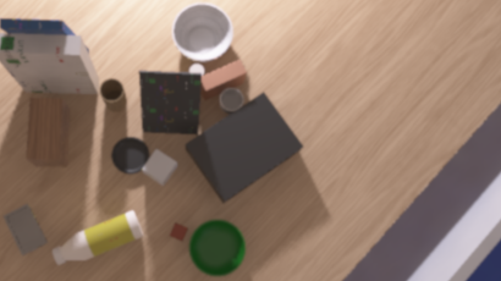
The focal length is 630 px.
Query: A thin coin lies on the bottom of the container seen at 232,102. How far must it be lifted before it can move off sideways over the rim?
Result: 3 cm
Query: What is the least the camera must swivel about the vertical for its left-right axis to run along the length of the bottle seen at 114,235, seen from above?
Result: 23 deg
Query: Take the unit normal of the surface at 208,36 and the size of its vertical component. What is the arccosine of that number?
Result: 2 deg
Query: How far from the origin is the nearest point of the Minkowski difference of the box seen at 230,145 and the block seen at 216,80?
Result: 4 cm
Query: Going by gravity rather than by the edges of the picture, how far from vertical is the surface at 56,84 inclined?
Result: 0 deg
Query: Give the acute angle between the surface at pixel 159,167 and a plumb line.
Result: 90 deg
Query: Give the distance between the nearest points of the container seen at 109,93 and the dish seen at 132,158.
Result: 5 cm
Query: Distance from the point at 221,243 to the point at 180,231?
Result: 8 cm
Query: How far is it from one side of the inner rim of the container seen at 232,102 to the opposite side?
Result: 4 cm
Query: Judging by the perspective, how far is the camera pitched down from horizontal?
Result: 76 deg
